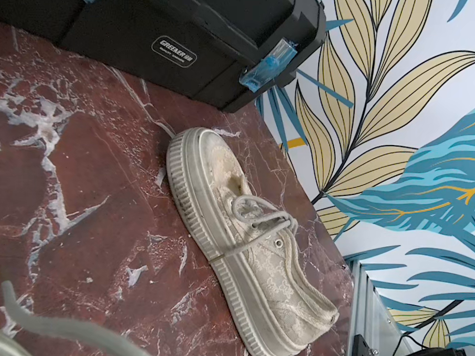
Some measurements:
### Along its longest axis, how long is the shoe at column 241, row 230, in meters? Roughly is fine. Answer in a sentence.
My estimate is 0.24 meters.

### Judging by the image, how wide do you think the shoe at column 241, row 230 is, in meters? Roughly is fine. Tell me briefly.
About 0.10 meters.

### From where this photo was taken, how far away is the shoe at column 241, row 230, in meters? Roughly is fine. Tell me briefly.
Roughly 0.32 meters.

